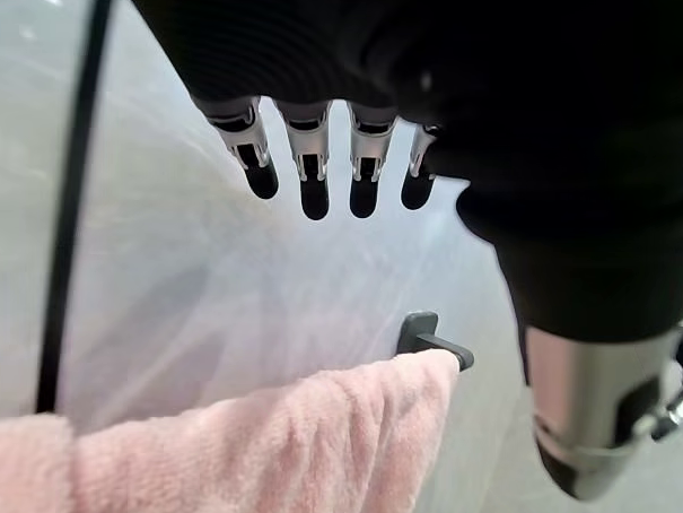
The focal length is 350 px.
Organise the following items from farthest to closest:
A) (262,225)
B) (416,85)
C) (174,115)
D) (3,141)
(262,225)
(174,115)
(3,141)
(416,85)

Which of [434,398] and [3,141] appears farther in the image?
[434,398]

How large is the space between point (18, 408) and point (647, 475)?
0.995 meters

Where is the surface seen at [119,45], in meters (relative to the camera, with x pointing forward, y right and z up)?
(0.141, -0.084, 0.080)

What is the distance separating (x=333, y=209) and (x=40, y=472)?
182 mm

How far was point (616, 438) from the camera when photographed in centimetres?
8.1

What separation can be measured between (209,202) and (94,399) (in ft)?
0.330

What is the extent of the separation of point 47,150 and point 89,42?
0.042 meters

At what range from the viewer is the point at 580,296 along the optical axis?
6.3 centimetres

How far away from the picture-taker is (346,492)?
6.66 inches

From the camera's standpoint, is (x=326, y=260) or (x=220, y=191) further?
(x=326, y=260)

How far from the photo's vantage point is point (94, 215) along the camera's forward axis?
5.70 inches

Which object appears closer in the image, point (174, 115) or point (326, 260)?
point (174, 115)

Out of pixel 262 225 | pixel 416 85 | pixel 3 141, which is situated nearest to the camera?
pixel 416 85

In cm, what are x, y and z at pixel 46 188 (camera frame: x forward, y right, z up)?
(13.3, -10.7, 2.5)

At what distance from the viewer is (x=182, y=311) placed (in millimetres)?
176

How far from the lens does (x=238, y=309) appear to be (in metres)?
0.198

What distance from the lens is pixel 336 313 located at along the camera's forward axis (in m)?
0.254

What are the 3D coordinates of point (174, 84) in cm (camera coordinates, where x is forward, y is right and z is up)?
(15.6, -7.0, 7.3)

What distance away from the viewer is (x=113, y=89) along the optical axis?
0.142m

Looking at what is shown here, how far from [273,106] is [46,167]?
0.335ft

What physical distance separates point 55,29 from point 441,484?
22.42 inches

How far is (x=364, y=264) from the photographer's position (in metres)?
0.264
